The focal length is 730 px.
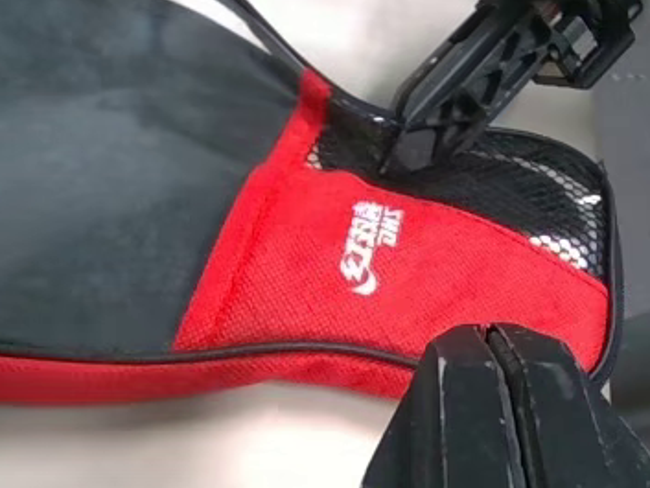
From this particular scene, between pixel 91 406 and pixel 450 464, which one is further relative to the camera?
pixel 91 406

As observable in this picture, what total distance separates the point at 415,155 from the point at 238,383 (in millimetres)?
95

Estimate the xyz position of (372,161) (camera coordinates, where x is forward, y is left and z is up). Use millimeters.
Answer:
(243, -16, 27)

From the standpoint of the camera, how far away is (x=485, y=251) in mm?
222

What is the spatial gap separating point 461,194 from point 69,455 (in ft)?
0.46

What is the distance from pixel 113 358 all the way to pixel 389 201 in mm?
93

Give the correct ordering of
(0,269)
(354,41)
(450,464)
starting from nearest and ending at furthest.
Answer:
1. (450,464)
2. (0,269)
3. (354,41)

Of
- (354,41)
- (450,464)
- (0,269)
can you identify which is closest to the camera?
(450,464)

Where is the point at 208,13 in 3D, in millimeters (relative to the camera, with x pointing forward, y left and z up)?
(267, 40, 81)

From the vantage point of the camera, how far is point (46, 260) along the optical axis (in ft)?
0.67

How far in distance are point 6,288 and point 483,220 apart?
13.6 cm

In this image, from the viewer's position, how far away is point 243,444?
20.5cm

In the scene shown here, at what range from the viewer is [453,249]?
0.22 metres

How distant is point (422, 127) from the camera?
0.767 ft

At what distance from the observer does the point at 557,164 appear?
0.821 ft

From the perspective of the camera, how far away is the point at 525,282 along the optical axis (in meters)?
0.22

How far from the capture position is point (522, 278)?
21.9 cm

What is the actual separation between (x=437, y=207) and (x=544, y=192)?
42 millimetres

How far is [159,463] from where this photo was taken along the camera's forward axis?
19.9 cm

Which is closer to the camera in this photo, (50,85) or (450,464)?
(450,464)

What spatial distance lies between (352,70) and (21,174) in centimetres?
14.3

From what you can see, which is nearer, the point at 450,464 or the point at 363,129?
the point at 450,464

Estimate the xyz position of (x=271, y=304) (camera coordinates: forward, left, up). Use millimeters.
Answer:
(199, 14, -16)
